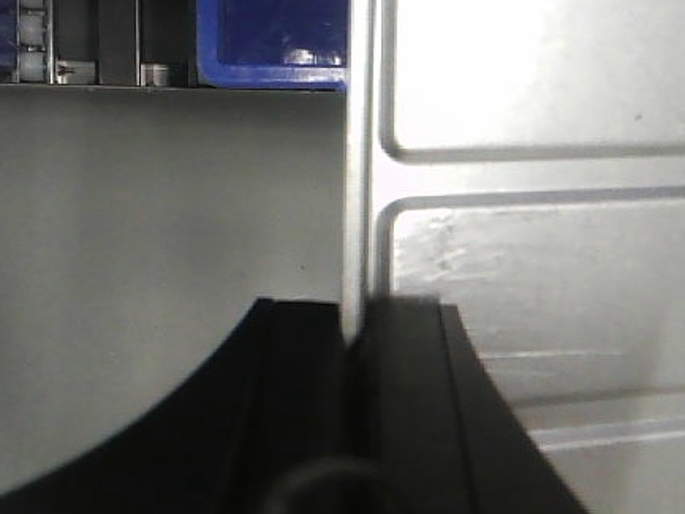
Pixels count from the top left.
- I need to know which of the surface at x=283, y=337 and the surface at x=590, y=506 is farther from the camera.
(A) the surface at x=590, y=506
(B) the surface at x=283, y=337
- A
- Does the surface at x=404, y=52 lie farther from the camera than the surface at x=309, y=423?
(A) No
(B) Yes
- B
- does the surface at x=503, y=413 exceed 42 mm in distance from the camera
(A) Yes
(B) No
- A
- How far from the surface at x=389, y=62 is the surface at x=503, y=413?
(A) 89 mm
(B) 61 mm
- B
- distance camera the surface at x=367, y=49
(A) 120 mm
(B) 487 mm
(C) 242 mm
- A
